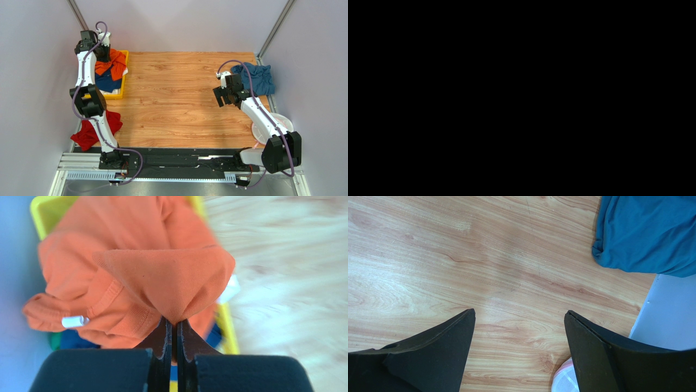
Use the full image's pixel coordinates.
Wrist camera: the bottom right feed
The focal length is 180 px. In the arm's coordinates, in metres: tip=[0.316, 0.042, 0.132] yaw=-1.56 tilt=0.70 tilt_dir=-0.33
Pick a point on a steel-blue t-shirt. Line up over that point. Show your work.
Steel-blue t-shirt: at (650, 232)
Spot straight below the gripper: (498, 287)
Gap right in the image ≈ 0.235 m
Gap up in the image ≈ 0.080 m
Image right, in the arm's axes = (cos(yaw), sin(yaw)) = (cos(-1.56), sin(-1.56)) = (0.011, -1.000)
Image up, in the arm's axes = (-sin(yaw), cos(yaw)) = (1.000, 0.011)
Move = gap right × image right + gap up × image up = 0.235 × (0.011, -1.000) + 0.080 × (1.000, 0.011) = (0.083, -0.234) m
New position = tip + move = (0.316, 0.042) + (0.083, -0.234) = (0.399, -0.192) m
Distance to move = √(0.083² + (-0.234)²) = 0.248 m
Lined up before moving (within 0.02 m)? 0.248 ≥ 0.02, so no
